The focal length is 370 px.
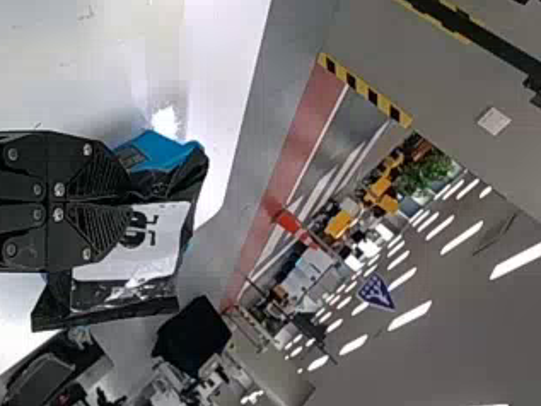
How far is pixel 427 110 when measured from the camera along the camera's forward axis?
234.2 cm

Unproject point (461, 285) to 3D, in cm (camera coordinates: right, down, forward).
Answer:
(264.3, 115.2, 527.9)

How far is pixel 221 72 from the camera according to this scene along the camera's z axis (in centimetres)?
52.8

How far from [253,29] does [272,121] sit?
2378 mm

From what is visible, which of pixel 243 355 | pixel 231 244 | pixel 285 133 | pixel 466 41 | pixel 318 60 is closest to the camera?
pixel 466 41

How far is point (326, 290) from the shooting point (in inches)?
377.64

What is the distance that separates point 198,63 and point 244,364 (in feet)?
25.15

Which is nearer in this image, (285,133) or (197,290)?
(285,133)

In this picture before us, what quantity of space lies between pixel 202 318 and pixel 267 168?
240.4 centimetres

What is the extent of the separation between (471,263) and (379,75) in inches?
165.69

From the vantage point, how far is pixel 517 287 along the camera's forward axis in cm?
408.4

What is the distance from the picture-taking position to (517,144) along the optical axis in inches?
83.30

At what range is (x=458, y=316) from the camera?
4688mm

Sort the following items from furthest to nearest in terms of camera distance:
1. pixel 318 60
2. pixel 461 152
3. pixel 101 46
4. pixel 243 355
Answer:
1. pixel 243 355
2. pixel 318 60
3. pixel 461 152
4. pixel 101 46

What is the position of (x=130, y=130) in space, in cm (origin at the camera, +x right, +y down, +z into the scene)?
(-18.0, -9.3, 46.3)

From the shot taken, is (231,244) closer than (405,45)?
No

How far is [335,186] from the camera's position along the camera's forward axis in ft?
24.75

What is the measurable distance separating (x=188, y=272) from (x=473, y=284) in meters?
3.73

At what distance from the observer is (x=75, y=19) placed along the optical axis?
1.007ft

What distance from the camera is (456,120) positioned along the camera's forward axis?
88.86 inches

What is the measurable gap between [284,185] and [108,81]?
410.5 cm

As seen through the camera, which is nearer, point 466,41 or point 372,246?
point 466,41

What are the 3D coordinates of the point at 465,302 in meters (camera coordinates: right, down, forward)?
(2.449, 1.265, 4.805)
